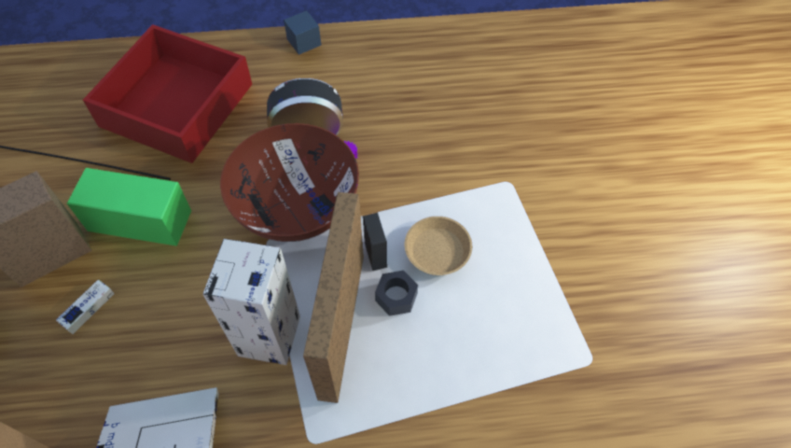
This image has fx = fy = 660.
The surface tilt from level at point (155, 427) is 32°.
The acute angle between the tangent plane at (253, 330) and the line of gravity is 0°.
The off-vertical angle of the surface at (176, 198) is 1°.
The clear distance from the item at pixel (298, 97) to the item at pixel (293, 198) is 1.3 centimeters.
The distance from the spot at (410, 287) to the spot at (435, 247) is 6.4 centimeters.
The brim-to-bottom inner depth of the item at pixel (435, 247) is 1.1 centimeters.
